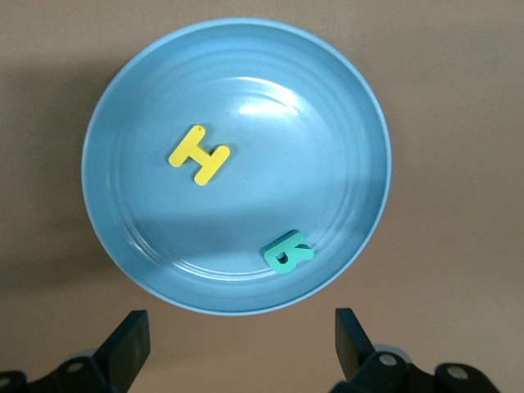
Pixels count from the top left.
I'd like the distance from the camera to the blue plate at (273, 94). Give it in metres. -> 0.205
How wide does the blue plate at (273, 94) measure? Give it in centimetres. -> 19.3
